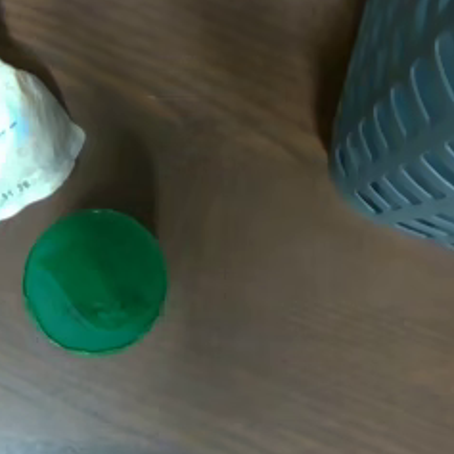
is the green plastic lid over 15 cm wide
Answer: No
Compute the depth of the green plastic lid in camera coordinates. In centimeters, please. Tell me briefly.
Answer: I'd say 28.1 cm.
